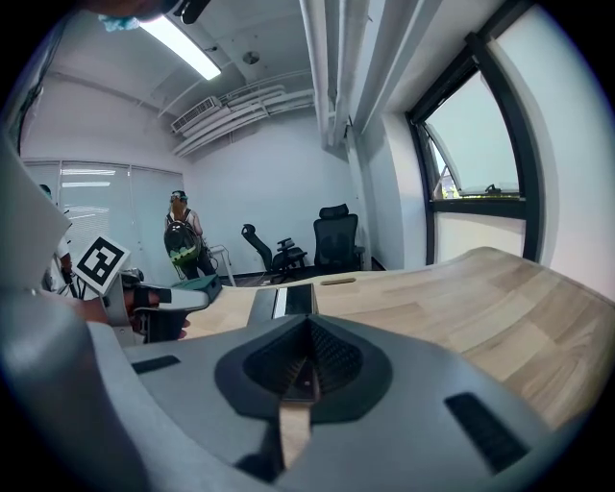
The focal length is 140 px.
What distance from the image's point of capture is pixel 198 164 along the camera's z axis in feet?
7.255

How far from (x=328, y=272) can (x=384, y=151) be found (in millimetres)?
1250

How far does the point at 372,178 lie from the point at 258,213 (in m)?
1.765

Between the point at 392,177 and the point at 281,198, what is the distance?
1585mm

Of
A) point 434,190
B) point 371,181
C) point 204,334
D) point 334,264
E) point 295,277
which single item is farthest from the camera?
point 295,277

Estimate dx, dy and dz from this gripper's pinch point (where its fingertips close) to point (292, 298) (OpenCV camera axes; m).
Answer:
(-0.019, 0.044, 0.138)

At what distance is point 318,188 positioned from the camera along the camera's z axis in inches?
82.25

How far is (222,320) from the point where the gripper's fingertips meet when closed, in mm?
358

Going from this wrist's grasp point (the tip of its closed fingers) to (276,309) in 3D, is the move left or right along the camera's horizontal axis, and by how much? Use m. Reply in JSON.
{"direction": "left", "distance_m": 0.045}

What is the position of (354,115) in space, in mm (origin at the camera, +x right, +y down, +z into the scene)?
(528, -1437, 1280)

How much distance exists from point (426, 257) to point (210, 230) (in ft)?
10.499

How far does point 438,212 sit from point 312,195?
63.49 inches

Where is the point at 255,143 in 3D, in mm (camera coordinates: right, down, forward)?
(-858, -1648, 2048)

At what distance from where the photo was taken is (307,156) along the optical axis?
200.8 cm

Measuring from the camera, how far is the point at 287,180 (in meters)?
2.114

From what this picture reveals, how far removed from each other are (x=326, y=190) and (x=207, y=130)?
2.144 m

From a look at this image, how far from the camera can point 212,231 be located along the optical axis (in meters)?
2.430

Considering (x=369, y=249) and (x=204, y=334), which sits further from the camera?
(x=369, y=249)

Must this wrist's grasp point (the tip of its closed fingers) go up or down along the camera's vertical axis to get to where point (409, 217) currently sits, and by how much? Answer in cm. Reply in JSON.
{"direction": "up", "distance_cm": 26.9}

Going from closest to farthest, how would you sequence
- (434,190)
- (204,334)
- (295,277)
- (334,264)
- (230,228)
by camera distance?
(204,334)
(434,190)
(334,264)
(295,277)
(230,228)

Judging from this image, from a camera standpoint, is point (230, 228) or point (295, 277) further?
point (230, 228)

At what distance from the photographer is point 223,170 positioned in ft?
7.181

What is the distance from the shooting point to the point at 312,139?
6.387 feet

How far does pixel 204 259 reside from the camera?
1.437 meters

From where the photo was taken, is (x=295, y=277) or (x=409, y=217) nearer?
(x=409, y=217)

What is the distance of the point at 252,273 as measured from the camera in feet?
8.208

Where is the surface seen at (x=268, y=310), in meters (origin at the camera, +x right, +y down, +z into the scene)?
(-0.066, 0.116, 0.232)
